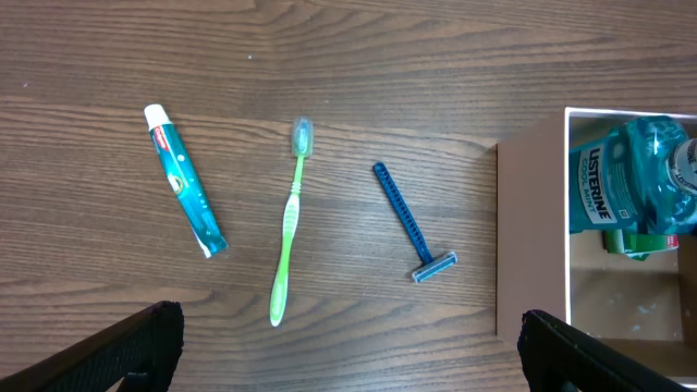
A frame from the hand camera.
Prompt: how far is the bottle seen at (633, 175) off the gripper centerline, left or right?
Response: 17.5 centimetres right.

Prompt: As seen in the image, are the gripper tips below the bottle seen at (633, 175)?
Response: Yes.

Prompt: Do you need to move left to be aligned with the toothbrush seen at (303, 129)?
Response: Yes.

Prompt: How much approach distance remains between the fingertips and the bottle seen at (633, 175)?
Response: Around 12.9 centimetres.

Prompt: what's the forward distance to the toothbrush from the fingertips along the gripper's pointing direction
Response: Around 23.7 centimetres.

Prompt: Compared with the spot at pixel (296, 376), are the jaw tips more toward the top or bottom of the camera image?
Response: Top.

